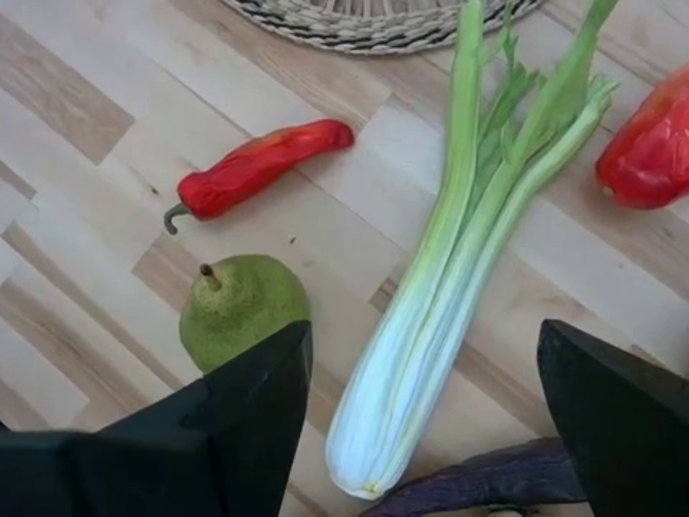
Q1. Depth-wise, the point at x=681, y=71 or the point at x=61, y=290: which comes first?
A1. The point at x=681, y=71

Q2. Which is the far one, the point at x=461, y=28 or the point at x=227, y=82?
A2. The point at x=227, y=82

Q3. depth from camera for the point at x=346, y=286
A3. Roughly 329mm

Q4. Distance of the point at x=590, y=275 from the lens?
A4. Roughly 302mm

Q5. Distance of the point at x=180, y=356 from the lens?
A5. Roughly 343mm

